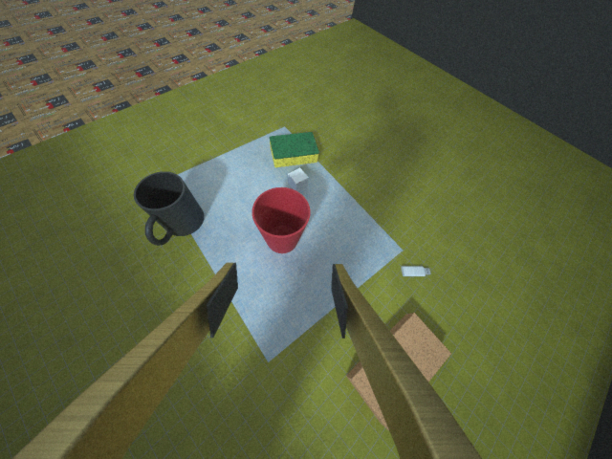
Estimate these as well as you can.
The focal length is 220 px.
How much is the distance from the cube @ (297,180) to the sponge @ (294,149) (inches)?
3.2 inches.
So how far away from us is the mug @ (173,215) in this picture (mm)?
355 millimetres.
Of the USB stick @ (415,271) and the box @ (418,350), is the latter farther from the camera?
No.
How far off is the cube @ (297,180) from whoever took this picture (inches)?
17.9 inches.
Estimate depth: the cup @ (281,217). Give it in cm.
41.8 centimetres.
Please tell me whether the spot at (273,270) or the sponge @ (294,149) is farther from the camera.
The sponge @ (294,149).
